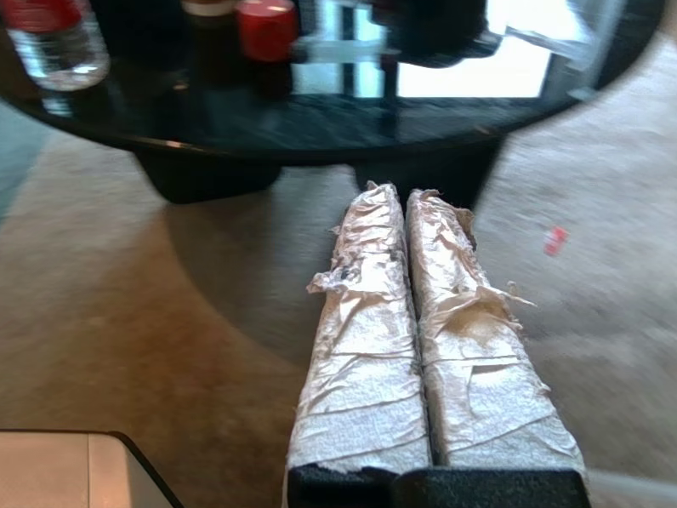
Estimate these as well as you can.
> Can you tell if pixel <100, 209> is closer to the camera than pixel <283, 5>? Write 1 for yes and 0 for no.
0
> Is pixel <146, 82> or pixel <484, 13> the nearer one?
pixel <146, 82>
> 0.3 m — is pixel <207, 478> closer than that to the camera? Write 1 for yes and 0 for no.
0
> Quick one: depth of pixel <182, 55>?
0.55 m
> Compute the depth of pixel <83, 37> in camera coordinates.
0.49 m
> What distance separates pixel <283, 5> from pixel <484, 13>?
0.24 m
